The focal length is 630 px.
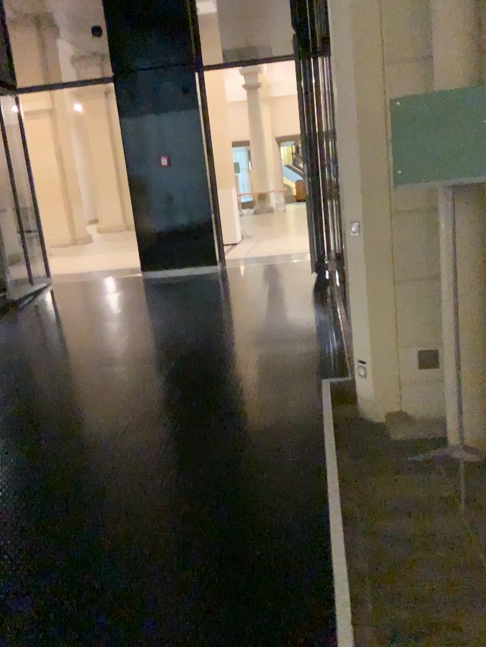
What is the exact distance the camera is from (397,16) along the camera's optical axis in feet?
11.0

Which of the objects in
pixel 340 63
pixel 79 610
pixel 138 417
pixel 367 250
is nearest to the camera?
pixel 79 610

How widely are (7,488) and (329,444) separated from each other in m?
1.68

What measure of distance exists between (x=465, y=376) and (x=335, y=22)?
2.07 meters

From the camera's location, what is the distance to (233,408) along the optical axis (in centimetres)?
393

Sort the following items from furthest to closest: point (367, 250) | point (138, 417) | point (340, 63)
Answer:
point (138, 417)
point (367, 250)
point (340, 63)

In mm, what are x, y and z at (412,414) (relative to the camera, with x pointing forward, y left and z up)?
(3822, -1030, -555)

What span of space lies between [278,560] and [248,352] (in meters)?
2.45

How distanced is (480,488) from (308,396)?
1270 millimetres

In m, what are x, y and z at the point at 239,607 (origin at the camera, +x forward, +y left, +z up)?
(2.24, 0.01, -1.00)

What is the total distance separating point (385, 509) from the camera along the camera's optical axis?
2866mm

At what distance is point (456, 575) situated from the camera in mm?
2364

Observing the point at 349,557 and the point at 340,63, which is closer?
the point at 349,557

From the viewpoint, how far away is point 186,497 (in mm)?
3004

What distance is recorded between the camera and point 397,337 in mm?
3751

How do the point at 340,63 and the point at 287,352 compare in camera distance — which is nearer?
the point at 340,63

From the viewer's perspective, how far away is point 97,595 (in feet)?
7.83

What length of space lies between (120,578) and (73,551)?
0.33 m

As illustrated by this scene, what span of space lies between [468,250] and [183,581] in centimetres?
202

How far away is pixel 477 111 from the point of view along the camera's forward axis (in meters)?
2.71

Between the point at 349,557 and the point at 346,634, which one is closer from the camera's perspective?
the point at 346,634

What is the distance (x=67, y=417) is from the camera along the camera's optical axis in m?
4.08

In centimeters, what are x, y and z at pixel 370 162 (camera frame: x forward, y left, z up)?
(353, -72, 91)
